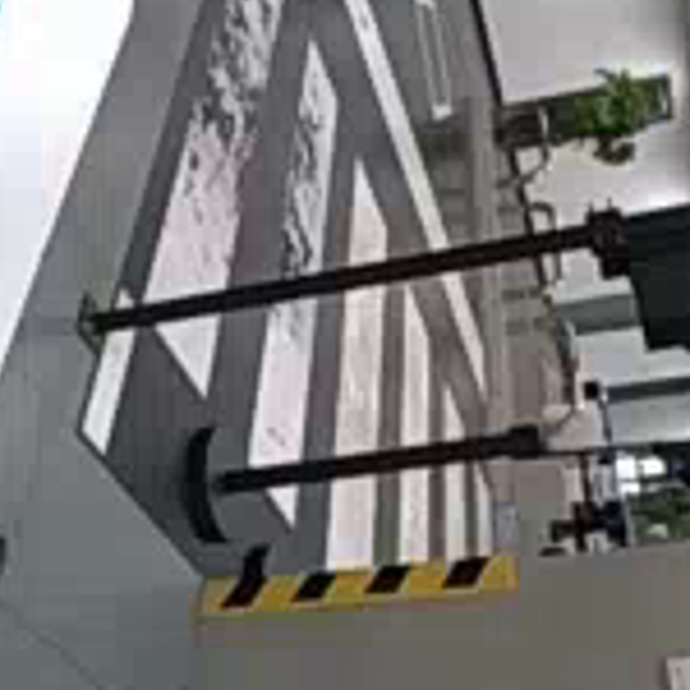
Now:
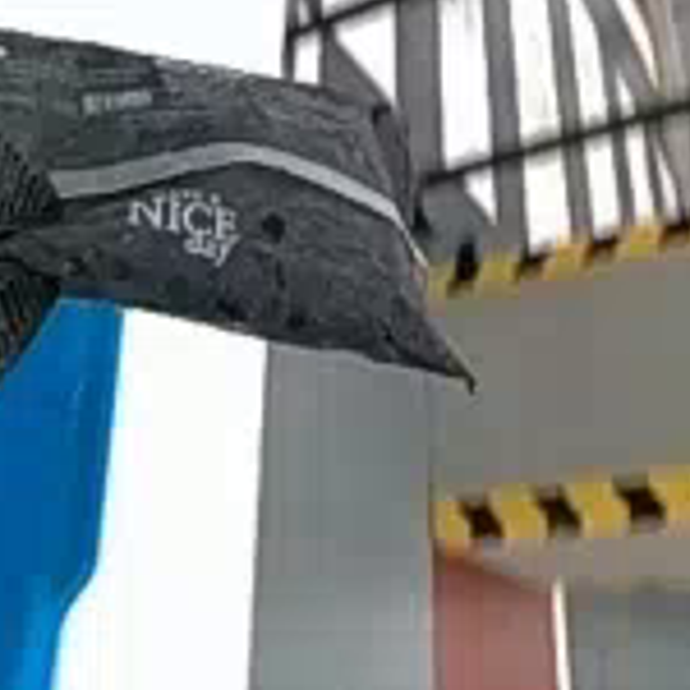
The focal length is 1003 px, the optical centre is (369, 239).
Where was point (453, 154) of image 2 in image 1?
[259, 448]
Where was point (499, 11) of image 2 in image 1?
[332, 313]
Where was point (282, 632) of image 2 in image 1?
out of view
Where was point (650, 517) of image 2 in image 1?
out of view
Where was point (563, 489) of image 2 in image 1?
out of view
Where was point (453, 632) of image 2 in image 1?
out of view
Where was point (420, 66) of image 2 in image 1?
[240, 362]
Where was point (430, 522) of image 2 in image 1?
out of view
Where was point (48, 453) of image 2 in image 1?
out of view
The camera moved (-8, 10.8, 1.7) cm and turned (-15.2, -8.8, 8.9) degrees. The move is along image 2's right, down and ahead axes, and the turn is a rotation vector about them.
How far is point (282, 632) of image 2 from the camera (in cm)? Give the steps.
Same point in image 1: out of view, so can't triangulate
Depth by eye ~ 177.5 cm
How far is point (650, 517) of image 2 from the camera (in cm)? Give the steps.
Same point in image 1: out of view, so can't triangulate
Depth by eye ~ 215.0 cm
